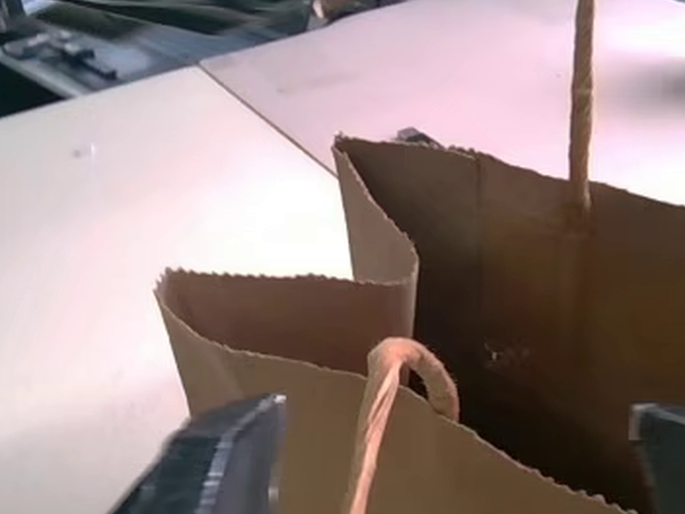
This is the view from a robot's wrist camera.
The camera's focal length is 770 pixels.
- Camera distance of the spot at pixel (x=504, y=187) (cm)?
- ~18.0 cm
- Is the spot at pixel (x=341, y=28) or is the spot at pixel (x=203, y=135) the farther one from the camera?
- the spot at pixel (x=341, y=28)
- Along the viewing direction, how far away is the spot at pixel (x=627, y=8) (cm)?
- ~66.8 cm
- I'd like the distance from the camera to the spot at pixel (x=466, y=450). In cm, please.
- ~11.5 cm
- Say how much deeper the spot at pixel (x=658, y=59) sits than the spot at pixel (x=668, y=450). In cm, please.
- ~49.7 cm
